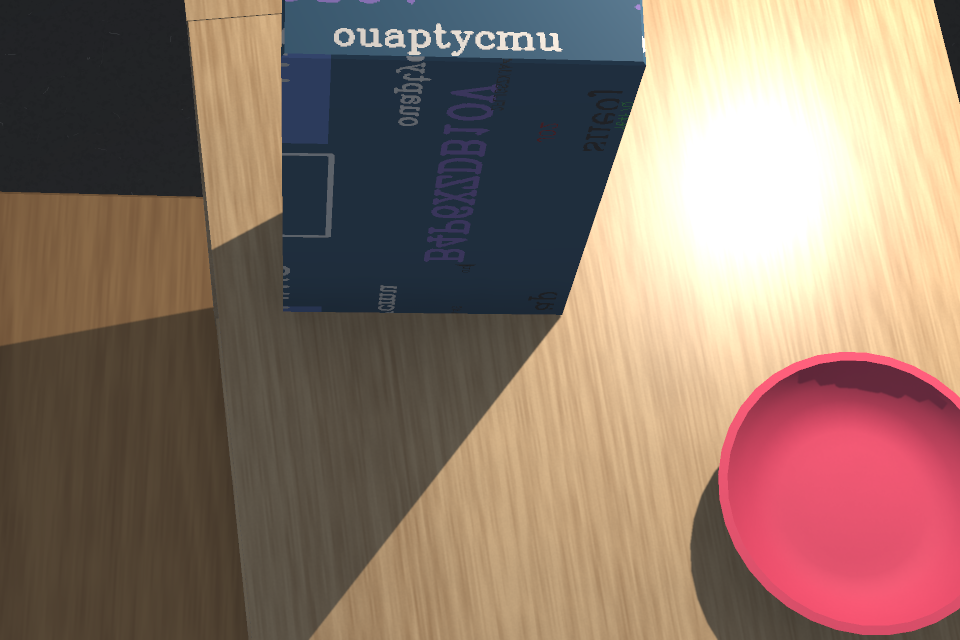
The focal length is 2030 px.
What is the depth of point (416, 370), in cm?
67.3
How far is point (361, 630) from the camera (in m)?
0.639
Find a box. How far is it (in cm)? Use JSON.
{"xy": [448, 149], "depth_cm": 56.5}
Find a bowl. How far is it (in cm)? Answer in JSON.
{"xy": [849, 492], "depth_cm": 66.6}
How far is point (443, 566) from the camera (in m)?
0.649
